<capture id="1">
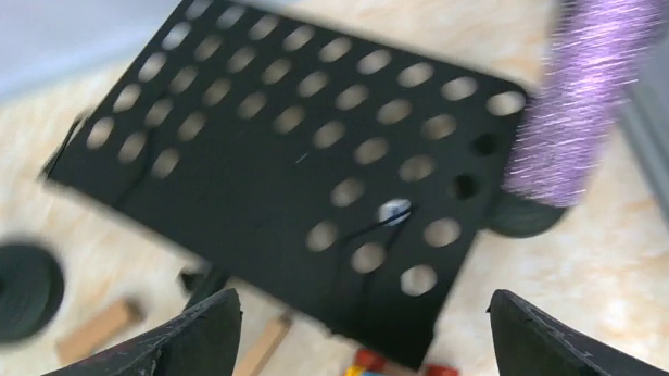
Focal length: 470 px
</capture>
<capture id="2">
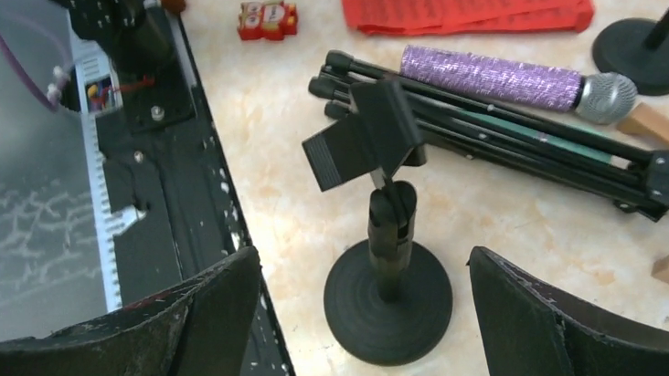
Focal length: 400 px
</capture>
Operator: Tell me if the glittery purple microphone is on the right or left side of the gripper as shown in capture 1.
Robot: Right
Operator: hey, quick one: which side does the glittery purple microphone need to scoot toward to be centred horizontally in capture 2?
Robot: Left
